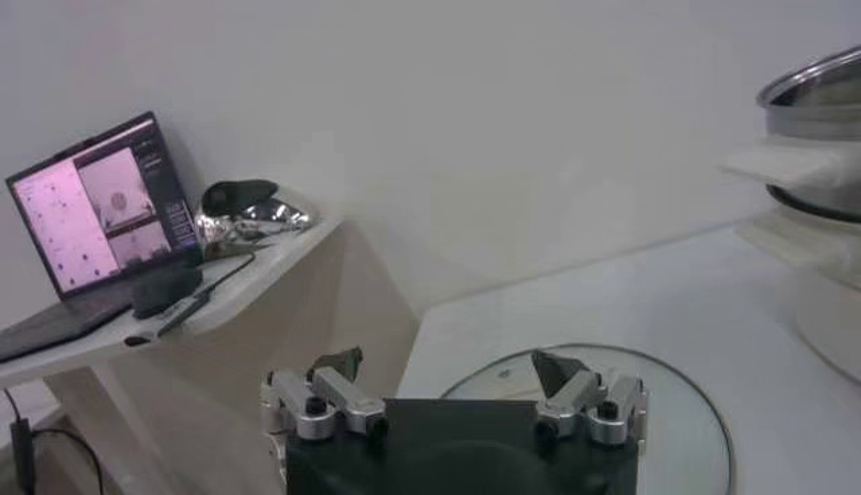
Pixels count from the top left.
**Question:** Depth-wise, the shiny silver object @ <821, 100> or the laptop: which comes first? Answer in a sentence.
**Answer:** Of the two, the shiny silver object @ <821, 100> and the laptop, the one nearest the camera is the shiny silver object.

